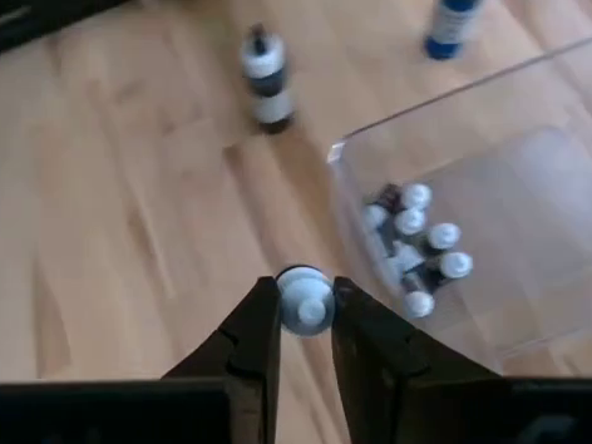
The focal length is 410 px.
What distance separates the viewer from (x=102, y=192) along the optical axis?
36.9cm

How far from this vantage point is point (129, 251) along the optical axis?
0.350 m

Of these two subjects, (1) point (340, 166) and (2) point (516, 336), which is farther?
(1) point (340, 166)

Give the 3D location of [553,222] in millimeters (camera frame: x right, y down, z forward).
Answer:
(208, 1, 340)

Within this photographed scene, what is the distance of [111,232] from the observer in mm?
356

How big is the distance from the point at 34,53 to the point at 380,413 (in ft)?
1.685

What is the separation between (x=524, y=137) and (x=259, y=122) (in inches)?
9.14

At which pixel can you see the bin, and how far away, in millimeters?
[513,147], 361 millimeters

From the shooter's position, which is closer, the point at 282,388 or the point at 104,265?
the point at 282,388

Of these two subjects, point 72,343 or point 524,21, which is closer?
point 72,343

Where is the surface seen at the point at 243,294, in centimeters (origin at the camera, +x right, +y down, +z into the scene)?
(-4.4, 6.0, 33.5)

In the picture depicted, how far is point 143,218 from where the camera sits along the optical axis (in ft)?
1.178

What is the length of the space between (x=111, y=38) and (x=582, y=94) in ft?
1.518

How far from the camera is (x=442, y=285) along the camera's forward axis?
12.57 inches

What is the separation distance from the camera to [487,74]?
1.262ft

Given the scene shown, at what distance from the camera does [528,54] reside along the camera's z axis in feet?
1.276

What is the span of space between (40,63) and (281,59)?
0.965ft

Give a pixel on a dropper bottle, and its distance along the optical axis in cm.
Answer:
[302, 300], 9.6 cm

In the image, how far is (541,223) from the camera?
13.39 inches
